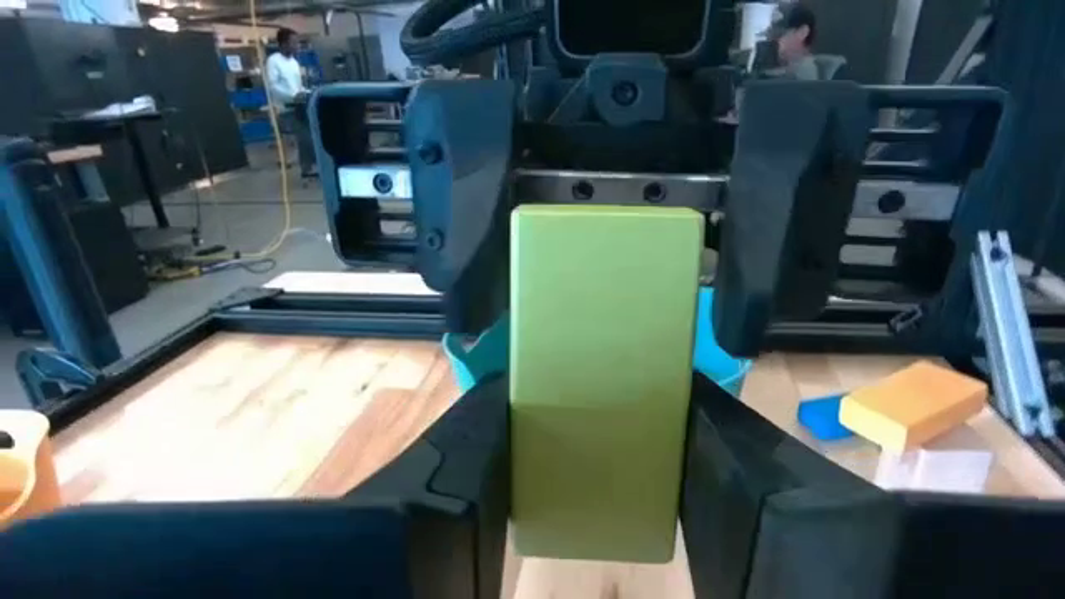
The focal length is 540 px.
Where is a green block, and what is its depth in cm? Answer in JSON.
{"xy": [604, 258], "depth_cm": 8.2}
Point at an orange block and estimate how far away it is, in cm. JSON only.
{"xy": [907, 408], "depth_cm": 23.2}
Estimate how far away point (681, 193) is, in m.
0.142
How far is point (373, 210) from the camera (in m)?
0.173
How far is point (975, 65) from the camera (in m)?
0.374
